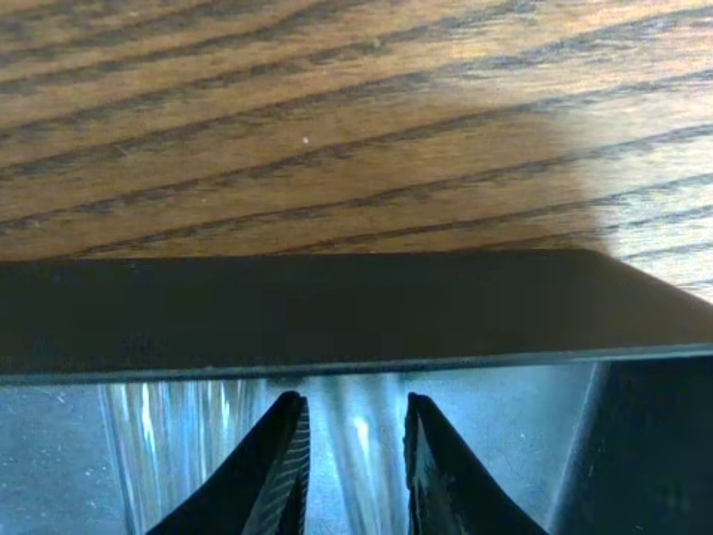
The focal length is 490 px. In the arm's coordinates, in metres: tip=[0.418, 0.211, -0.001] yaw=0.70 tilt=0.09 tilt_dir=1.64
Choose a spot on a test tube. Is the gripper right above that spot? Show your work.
Test tube: at (360, 452)
Spot straight below the gripper: (354, 395)
Error right in the picture ~ 0.001 m
Error up in the picture ~ -0.017 m
Picture right, in the arm's axes = (cos(yaw), sin(yaw)) = (cos(0.70), sin(0.70)) = (0.765, 0.644)
Picture up, in the arm's axes = (-sin(yaw), cos(yaw)) = (-0.644, 0.765)
Move = error right * picture right + error up * picture up = 0.001 * (0.765, 0.644) + (-0.017) * (-0.644, 0.765) = (0.012, -0.012) m
New position = tip + move = (0.418, 0.211) + (0.012, -0.012) = (0.430, 0.199) m
Distance to move = sqrt(0.012**2 + (-0.012)**2) = 0.017 m
Lined up (within 0.02 m)? 0.017 < 0.02, so yes
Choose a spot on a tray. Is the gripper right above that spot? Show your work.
Tray: at (329, 318)
Spot straight below the gripper: (354, 395)
Error right in the picture ~ -0.005 m
Error up in the picture ~ 0.036 m
Picture right, in the arm's axes = (cos(yaw), sin(yaw)) = (cos(0.70), sin(0.70)) = (0.765, 0.644)
Picture up, in the arm's axes = (-sin(yaw), cos(yaw)) = (-0.644, 0.765)
Move = error right * picture right + error up * picture up = -0.005 * (0.765, 0.644) + 0.036 * (-0.644, 0.765) = (-0.027, 0.024) m
New position = tip + move = (0.418, 0.211) + (-0.027, 0.024) = (0.391, 0.235) m
Distance to move = sqrt((-0.027)**2 + 0.024**2) = 0.036 m
Lined up (within 0.02 m)? 0.036 >= 0.02, so no
